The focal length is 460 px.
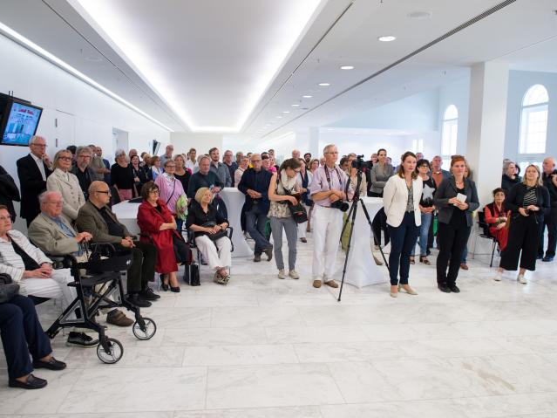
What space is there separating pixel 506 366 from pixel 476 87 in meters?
5.16

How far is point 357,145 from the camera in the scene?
22.9 meters

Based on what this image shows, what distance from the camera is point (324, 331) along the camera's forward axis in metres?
3.98

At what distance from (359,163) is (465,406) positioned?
2830 mm

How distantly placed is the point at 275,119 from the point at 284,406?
14962 mm

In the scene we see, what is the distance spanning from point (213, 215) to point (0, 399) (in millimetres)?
3118

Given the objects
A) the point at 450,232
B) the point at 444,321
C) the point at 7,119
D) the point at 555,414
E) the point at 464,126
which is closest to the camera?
the point at 555,414

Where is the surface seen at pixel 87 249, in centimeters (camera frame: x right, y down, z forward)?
(-174, 36, 412)

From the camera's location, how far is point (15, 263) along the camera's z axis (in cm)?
324

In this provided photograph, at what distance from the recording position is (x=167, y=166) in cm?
619

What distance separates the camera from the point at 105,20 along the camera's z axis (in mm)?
6150

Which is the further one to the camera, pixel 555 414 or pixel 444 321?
pixel 444 321

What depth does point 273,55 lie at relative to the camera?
8.01m

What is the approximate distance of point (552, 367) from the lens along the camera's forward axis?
134 inches

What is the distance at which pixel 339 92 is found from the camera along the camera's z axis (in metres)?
10.7

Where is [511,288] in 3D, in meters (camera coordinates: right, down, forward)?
(2.79, 0.95, 5.52)

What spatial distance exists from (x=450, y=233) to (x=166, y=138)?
22.1 m

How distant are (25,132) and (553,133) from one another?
37.7 feet

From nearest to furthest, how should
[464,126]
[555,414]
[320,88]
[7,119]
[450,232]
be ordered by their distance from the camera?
1. [555,414]
2. [450,232]
3. [7,119]
4. [320,88]
5. [464,126]

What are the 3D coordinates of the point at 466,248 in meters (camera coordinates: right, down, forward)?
(2.83, 0.59, 6.90)

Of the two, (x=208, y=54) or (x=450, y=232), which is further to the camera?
(x=208, y=54)

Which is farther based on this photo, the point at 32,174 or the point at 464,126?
the point at 464,126

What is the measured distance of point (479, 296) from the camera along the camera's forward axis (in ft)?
16.9
